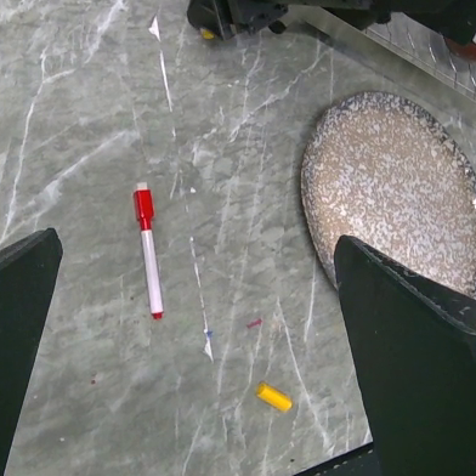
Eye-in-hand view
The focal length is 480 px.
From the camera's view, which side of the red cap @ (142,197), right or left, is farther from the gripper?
left
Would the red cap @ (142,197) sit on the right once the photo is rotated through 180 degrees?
yes
